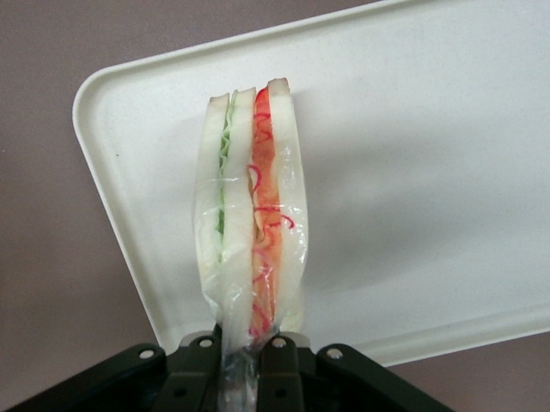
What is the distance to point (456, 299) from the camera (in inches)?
10.76

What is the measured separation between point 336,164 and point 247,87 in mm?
81

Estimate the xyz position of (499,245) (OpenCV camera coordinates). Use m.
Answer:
(0.176, 0.028, 0.261)

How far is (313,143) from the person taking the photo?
0.232 meters

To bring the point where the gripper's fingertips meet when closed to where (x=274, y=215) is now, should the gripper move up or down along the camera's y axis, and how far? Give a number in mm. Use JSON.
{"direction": "up", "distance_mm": 50}

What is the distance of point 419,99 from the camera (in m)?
0.227

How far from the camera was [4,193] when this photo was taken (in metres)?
0.236

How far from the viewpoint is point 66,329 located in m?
0.269

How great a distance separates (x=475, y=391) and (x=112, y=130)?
14.67 inches

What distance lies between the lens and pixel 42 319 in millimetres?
265

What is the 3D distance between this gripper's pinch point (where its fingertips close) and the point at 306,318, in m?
0.118

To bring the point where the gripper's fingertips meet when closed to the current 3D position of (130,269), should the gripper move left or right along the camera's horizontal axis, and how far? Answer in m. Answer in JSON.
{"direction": "left", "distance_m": 0.095}

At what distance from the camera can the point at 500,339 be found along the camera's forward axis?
0.277 meters

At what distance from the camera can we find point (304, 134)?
230 mm

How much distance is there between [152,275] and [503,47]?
0.294 metres

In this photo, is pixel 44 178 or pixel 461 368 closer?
pixel 44 178

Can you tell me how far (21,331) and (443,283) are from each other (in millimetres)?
342

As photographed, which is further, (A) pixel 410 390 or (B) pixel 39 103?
(B) pixel 39 103

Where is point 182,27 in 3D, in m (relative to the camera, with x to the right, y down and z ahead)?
(-0.060, -0.116, 0.210)

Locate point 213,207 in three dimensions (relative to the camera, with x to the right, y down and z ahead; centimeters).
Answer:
(-2.8, -0.1, 14.6)

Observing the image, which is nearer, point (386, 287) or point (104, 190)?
point (104, 190)

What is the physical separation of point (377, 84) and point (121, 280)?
9.32 inches

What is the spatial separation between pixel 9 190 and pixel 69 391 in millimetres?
205

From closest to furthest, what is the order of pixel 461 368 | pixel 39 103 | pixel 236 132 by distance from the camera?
pixel 236 132
pixel 39 103
pixel 461 368

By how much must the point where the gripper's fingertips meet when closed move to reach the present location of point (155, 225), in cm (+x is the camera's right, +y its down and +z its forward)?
(-7.7, -4.2, 8.0)

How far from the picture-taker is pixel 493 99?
0.229 meters

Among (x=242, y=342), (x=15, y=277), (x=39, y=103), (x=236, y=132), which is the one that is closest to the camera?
(x=242, y=342)
